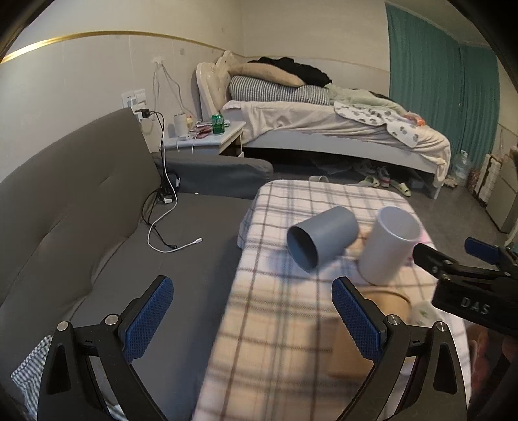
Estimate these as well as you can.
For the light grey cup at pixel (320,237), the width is 2.6 inches.
